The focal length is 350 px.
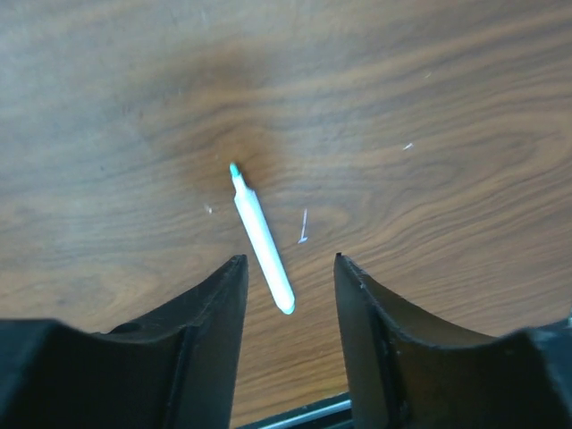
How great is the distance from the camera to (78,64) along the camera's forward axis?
0.17 m

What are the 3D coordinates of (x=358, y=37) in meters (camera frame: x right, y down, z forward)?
(0.035, -0.099, 0.188)

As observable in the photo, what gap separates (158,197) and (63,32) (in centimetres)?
9.0

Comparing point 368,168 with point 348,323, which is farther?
point 368,168

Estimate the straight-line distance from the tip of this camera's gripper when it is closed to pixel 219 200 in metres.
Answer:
0.08

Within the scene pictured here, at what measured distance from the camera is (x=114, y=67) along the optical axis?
17.2cm

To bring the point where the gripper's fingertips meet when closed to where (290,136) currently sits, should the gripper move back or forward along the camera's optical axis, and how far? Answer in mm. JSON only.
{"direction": "forward", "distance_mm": 54}

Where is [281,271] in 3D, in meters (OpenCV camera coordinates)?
(-0.008, 0.034, 0.236)

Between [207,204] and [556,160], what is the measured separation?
0.805ft

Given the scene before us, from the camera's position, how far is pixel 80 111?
17.7cm

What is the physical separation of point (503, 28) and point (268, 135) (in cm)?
15.0

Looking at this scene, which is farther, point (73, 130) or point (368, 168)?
point (368, 168)

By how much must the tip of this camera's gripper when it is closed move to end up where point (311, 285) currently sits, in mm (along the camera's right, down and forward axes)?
(15, 29, 103)

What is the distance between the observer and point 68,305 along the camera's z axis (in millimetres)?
221

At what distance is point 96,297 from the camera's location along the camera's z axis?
22.3cm

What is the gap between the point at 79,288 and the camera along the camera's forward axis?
21.8cm

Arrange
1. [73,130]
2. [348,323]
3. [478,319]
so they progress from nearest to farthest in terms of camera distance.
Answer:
[348,323] → [73,130] → [478,319]

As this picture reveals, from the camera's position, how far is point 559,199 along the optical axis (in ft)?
0.87

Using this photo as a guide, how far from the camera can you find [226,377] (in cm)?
10.1

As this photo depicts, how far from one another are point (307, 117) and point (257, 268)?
103 mm

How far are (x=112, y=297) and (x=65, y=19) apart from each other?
0.16 meters

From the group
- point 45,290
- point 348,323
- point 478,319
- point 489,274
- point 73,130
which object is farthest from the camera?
point 478,319

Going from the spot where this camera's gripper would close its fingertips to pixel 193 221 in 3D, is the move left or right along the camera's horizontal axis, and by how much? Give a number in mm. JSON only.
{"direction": "left", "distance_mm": 59}

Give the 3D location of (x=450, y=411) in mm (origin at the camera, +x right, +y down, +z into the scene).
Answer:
(22, 26, 48)

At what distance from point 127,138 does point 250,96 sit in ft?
0.23

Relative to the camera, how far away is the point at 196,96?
0.18m
